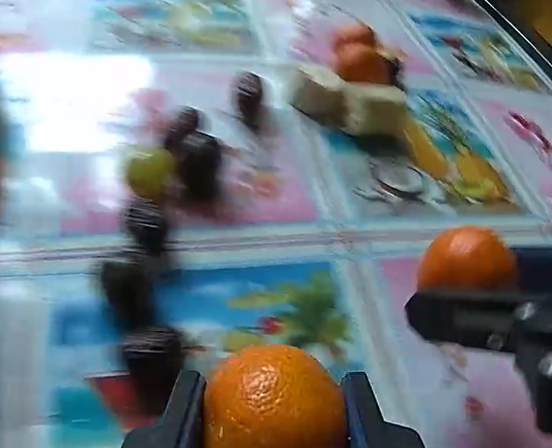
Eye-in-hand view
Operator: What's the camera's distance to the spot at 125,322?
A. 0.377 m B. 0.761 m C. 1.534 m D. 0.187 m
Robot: D
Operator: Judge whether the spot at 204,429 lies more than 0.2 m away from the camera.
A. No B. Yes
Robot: A
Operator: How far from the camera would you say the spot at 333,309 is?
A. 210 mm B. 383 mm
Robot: A
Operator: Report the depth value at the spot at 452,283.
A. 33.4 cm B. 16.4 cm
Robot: B
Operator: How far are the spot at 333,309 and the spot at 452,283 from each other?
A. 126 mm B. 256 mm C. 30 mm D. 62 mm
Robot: D
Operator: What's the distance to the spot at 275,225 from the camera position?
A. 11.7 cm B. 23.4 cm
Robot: B
